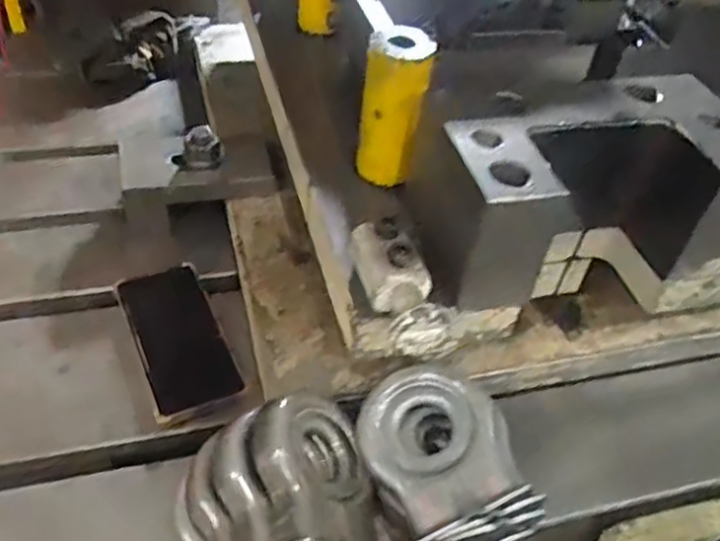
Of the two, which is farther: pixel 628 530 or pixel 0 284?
pixel 0 284

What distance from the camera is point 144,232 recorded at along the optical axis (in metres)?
0.685

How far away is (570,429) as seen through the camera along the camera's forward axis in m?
0.608

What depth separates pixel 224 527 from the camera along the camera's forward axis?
46.3 centimetres

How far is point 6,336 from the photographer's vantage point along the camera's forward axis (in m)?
0.590

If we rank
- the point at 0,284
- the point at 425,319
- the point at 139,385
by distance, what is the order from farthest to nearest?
the point at 0,284, the point at 139,385, the point at 425,319

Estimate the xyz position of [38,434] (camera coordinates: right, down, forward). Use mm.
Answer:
(-245, 125, 528)

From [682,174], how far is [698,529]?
287 mm

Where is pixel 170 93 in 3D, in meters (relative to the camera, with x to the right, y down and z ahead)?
(-0.239, -0.223, 0.873)

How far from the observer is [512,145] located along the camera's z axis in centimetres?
47.5

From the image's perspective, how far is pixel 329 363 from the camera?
57.8cm

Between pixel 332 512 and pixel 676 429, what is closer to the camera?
pixel 332 512

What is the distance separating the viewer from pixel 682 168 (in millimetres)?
514

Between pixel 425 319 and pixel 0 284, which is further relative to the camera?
pixel 0 284

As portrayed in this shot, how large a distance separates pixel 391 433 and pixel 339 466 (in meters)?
0.045

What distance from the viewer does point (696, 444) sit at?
1.974 feet

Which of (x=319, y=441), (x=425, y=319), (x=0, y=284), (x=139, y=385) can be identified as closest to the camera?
(x=425, y=319)

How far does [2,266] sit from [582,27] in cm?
58.2

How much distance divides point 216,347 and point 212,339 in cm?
1.1

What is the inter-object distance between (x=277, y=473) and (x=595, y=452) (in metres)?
0.297

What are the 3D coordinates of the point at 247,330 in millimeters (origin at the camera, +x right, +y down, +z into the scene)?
(-102, 54, 625)

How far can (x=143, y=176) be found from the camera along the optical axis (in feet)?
2.235

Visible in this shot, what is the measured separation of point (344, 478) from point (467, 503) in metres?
0.095
